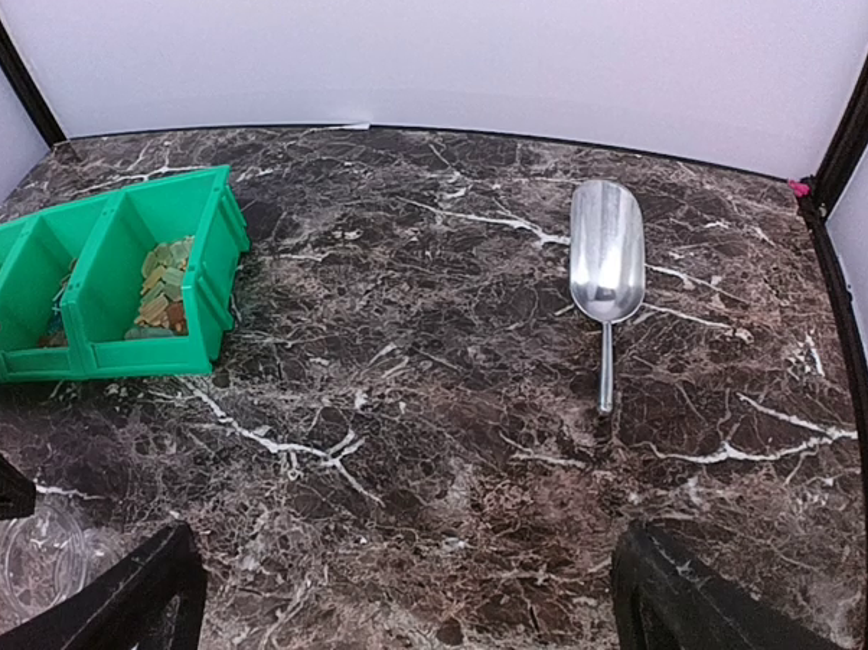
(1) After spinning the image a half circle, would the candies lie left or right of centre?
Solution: Right.
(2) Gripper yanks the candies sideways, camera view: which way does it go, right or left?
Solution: Right.
